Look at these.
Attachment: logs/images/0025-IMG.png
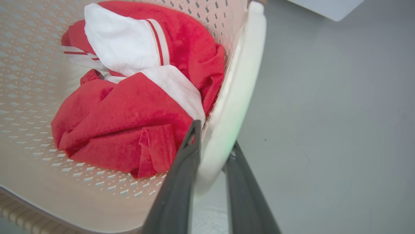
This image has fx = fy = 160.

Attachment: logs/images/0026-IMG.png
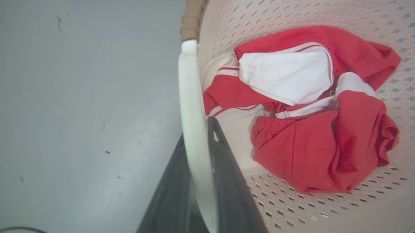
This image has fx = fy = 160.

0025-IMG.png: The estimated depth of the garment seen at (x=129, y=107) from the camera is 0.189 meters.
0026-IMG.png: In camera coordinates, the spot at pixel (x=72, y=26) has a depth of 0.424 meters.
